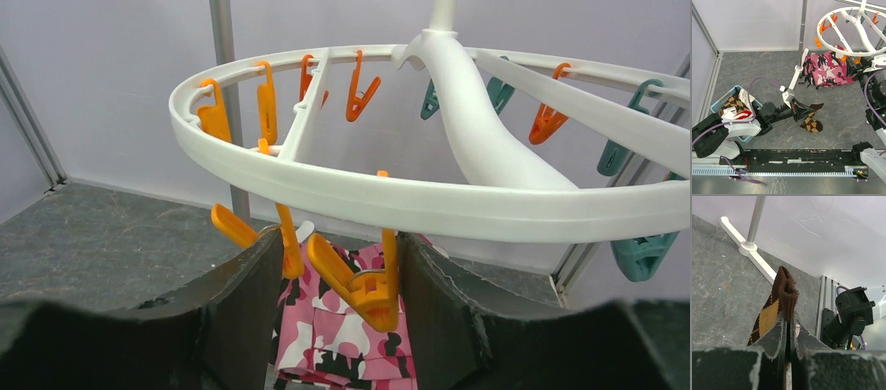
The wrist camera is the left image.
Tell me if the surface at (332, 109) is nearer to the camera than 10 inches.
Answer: No.
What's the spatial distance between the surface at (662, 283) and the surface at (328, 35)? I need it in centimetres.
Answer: Close to 59.3 centimetres.
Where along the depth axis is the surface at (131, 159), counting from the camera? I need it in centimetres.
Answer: It's 80.3 centimetres away.
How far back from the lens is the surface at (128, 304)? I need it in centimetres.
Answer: Depth: 58.1 centimetres.
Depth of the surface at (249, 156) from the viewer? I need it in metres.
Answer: About 0.124 metres.
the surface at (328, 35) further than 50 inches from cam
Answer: No.
